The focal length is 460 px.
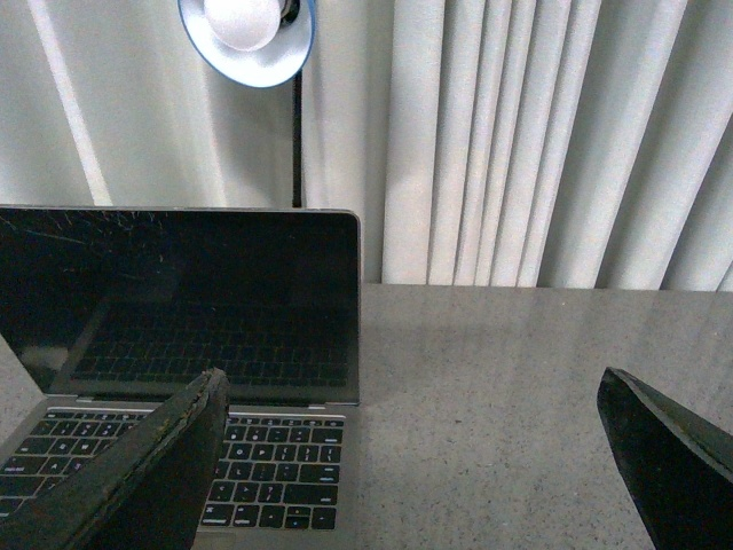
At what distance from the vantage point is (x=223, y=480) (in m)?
0.362

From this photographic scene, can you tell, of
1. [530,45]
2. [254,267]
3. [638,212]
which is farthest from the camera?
[638,212]

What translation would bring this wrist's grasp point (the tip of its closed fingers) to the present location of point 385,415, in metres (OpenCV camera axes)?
(0.009, 0.105, 0.330)

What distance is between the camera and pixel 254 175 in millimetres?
584

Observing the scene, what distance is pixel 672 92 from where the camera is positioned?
518mm

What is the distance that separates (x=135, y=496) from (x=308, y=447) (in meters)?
0.342

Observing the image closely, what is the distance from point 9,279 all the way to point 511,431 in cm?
42.6

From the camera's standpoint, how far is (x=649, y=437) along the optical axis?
0.274 ft

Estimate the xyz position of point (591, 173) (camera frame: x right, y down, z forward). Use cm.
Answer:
(27.8, -13.2, 56.0)

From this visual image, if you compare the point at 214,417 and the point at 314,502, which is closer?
the point at 214,417

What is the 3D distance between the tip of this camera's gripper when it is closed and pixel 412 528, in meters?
0.284

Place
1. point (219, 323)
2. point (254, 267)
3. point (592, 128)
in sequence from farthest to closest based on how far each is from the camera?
point (592, 128) → point (219, 323) → point (254, 267)

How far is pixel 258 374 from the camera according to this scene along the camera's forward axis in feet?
1.333

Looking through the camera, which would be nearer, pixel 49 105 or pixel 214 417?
pixel 214 417

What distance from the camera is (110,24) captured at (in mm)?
489

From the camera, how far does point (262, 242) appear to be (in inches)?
12.47

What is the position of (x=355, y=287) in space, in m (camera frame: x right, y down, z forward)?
(-0.008, 0.005, 0.342)

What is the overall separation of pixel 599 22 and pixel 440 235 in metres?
0.291

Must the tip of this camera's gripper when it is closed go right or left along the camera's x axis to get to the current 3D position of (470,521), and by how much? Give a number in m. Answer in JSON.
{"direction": "right", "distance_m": 0.069}

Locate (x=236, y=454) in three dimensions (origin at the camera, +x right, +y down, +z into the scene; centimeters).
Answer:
(-11.0, 14.7, 38.3)

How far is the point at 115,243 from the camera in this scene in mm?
314

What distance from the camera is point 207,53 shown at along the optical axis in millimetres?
382

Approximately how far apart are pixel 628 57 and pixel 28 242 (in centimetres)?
58.3

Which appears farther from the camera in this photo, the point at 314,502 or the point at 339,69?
the point at 339,69

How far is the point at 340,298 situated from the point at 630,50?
16.44 inches

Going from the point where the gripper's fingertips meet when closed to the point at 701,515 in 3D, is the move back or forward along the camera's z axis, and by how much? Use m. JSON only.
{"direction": "back", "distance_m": 0.027}

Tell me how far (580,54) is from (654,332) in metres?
0.333
